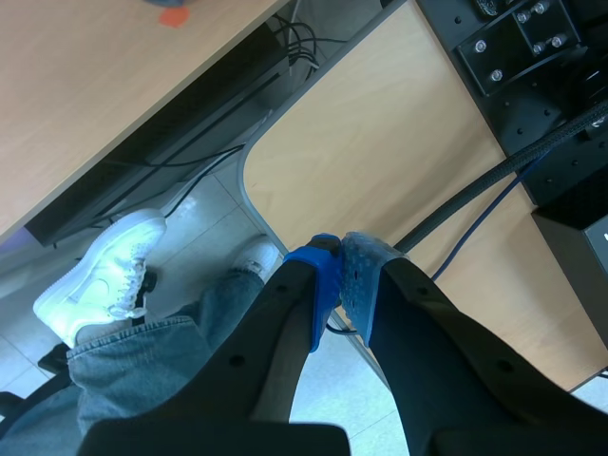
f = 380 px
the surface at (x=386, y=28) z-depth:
342 millimetres.
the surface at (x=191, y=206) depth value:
1147 millimetres.
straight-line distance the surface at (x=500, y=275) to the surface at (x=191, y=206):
943 millimetres.
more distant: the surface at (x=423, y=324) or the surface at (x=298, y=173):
The surface at (x=298, y=173).
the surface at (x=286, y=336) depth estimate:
80 millimetres.
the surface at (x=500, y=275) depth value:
403 millimetres.
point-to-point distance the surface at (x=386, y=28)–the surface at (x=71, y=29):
297 millimetres.
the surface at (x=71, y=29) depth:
352 millimetres.
